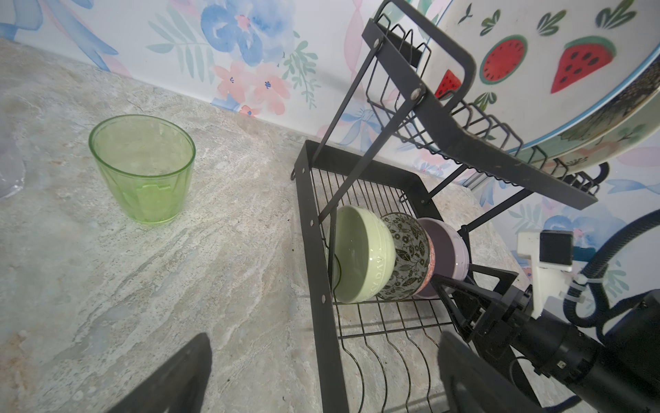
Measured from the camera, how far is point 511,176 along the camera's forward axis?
0.19 metres

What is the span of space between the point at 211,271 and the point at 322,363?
0.16m

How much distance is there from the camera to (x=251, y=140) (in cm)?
43.7

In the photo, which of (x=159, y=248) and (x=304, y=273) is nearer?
(x=159, y=248)

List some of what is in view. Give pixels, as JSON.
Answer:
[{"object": "green tumbler", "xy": [142, 168]}]

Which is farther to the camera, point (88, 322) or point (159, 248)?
point (159, 248)

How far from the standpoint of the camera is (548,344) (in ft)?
0.81

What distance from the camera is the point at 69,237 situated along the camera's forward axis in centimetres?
23.3

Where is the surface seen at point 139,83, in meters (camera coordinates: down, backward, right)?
(-0.203, -0.390, -0.314)

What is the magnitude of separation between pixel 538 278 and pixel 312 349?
0.26 meters

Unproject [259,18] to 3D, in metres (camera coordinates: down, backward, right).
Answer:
(-0.303, -0.387, -0.110)

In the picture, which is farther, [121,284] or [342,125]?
[342,125]

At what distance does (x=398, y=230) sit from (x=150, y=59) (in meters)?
0.50

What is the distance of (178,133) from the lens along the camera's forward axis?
0.26 m

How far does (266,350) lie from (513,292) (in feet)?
0.98

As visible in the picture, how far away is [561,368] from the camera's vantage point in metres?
0.24

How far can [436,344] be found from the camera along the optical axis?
33.2 centimetres

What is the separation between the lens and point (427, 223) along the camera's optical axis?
0.34m
